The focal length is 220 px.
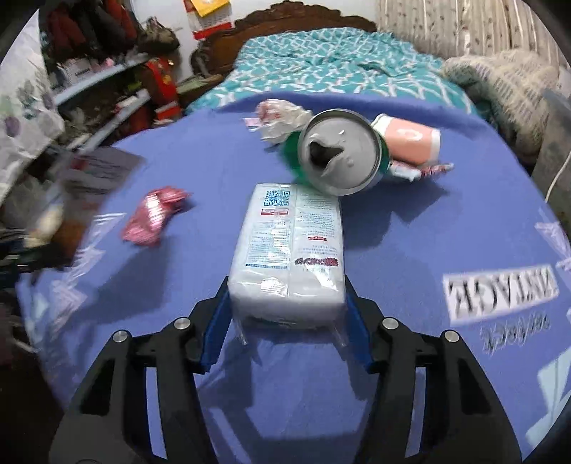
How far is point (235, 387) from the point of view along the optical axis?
0.320 ft

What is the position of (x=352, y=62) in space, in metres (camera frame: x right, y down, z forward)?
(0.339, -0.837, 0.829)

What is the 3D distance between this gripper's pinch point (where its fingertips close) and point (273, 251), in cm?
3.5

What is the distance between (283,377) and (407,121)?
0.268 metres

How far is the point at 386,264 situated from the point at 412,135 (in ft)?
0.483

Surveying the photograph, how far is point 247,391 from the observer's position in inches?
3.77

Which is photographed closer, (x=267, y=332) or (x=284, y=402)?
(x=284, y=402)

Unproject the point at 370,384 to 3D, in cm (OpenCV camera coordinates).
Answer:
(4.6, 8.2, 9.0)

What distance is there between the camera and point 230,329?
12.1cm

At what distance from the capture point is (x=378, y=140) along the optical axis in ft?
0.359

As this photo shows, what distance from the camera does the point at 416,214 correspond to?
0.165 meters

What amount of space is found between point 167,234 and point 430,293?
0.220 meters

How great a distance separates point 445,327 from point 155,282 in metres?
0.211

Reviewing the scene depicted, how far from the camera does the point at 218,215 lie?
0.195 meters

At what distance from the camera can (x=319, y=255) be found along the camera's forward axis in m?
0.104

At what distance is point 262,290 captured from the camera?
3.73 inches

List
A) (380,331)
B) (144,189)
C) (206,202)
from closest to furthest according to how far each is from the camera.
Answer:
(380,331) < (206,202) < (144,189)

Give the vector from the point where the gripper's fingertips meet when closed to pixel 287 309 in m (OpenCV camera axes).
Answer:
(0.000, -0.001, -0.036)

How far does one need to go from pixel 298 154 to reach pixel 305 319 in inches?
3.56

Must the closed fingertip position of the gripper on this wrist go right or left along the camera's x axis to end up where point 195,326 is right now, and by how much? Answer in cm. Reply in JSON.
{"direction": "left", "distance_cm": 3.4}

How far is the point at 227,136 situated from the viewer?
0.329 metres

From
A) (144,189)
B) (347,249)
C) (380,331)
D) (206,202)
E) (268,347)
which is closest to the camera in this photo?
(380,331)

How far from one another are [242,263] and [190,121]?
46.8 cm

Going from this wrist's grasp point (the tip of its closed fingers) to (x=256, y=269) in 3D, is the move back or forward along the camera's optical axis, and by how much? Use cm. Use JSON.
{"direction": "back", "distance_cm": 2.8}

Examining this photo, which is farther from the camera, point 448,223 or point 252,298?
point 448,223

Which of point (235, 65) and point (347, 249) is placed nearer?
point (347, 249)

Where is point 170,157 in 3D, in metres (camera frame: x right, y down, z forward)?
(-0.185, -0.118, 0.310)
